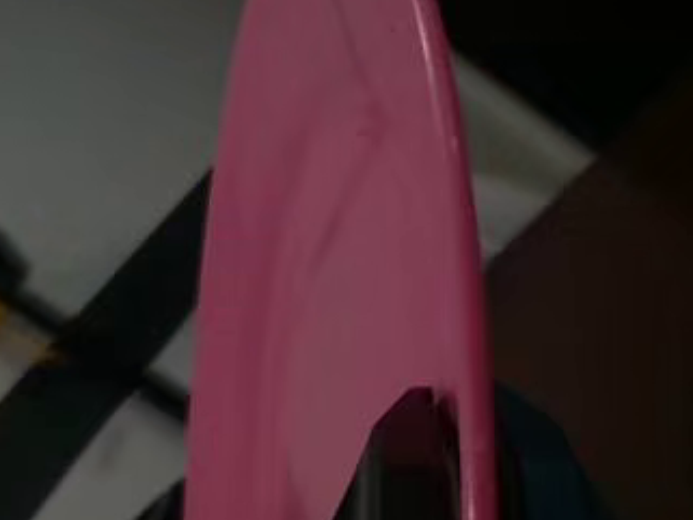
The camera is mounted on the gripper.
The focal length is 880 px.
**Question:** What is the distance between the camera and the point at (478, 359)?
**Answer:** 8 cm

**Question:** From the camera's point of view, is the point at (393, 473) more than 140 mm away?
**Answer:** no

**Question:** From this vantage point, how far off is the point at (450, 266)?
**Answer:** 8 cm

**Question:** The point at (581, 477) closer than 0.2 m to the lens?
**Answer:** yes

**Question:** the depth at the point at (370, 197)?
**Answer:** 15 cm

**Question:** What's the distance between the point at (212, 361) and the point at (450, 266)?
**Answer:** 16 cm

